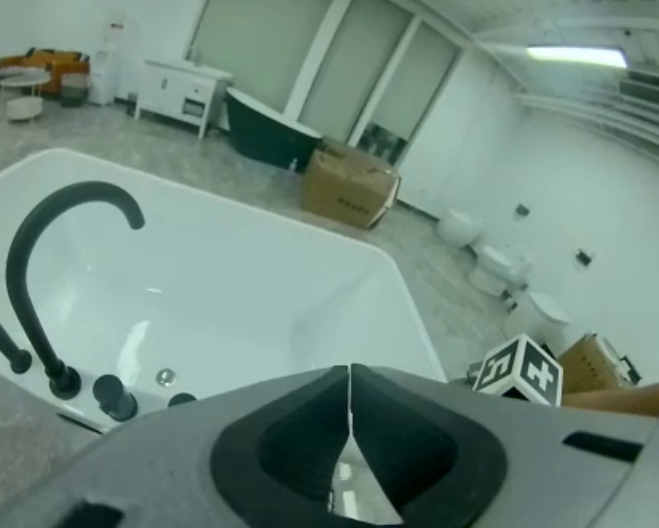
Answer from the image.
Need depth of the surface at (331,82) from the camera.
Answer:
2.80 metres
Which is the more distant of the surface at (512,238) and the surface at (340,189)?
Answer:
The surface at (512,238)
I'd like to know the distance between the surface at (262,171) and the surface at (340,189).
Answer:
1.03 metres
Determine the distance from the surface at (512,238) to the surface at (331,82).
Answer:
3.38 metres
